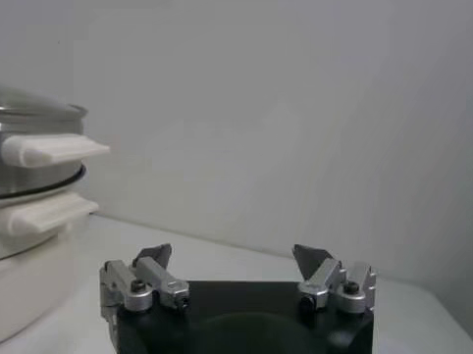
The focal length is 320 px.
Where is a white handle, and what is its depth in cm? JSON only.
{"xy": [32, 150], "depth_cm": 24.5}
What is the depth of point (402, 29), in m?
0.463
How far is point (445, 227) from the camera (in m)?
0.500
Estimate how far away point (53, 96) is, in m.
0.634
